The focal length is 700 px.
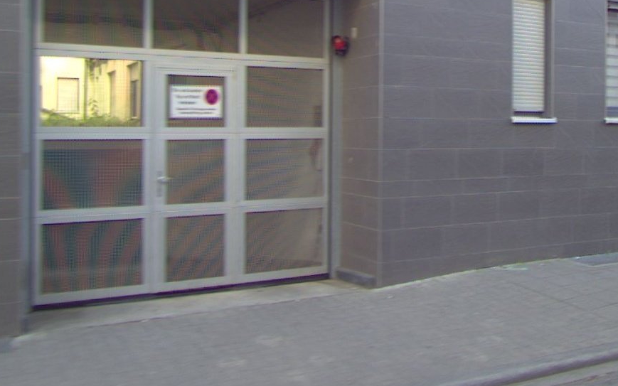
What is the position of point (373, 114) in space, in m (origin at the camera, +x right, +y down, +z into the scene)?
(0.63, -0.73, 6.74)

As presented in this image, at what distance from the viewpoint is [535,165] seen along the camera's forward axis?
755 cm

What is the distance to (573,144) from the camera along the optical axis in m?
7.76

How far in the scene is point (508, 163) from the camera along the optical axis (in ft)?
24.2

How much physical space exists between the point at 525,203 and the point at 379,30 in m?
2.51

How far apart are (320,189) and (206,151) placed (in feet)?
15.6

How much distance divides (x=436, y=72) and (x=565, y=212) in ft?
7.70

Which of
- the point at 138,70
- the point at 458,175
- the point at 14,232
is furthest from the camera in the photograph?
the point at 458,175

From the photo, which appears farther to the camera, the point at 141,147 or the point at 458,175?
the point at 458,175

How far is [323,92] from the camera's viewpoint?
7347 mm

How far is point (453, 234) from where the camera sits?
7.11 m

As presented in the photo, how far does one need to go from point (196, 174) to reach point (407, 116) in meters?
6.19

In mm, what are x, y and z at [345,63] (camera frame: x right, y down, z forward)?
(400, -1307, 7266)

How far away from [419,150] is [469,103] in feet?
2.45

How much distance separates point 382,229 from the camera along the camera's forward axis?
6745mm

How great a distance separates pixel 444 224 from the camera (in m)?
7.08

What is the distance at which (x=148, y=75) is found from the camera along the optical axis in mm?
6577

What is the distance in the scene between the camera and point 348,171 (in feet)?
24.1

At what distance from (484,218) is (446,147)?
0.89 metres

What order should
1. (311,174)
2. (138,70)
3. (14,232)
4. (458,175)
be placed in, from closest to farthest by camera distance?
1. (14,232)
2. (138,70)
3. (458,175)
4. (311,174)

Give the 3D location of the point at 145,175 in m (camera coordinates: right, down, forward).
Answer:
(-1.49, -0.17, 6.64)

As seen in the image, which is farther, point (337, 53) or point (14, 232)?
point (337, 53)

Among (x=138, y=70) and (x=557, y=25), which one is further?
(x=557, y=25)
